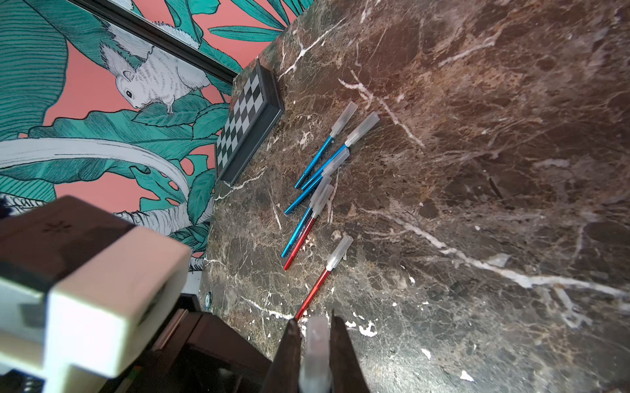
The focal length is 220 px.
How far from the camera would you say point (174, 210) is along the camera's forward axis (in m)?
0.64

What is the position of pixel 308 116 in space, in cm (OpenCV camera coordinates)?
(-0.5, -12.9, 35.8)

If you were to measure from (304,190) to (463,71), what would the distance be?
219mm

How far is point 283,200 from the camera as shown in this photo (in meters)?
0.38

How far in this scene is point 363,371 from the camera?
0.731 feet

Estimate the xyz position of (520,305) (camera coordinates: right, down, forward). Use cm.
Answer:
(14.0, 6.4, 14.7)

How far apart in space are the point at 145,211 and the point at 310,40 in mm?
571

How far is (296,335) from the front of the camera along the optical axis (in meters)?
0.08

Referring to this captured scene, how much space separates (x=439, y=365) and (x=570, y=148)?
0.558 ft

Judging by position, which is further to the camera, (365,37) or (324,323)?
(365,37)

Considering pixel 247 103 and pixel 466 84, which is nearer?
pixel 466 84

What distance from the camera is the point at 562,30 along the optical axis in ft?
0.50

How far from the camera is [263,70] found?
45.1cm

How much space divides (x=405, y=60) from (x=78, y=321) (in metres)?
0.30

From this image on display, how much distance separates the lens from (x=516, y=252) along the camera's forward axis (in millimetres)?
152

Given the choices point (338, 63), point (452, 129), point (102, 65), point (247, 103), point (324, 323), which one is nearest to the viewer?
point (324, 323)

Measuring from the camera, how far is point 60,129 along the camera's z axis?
49.2 cm
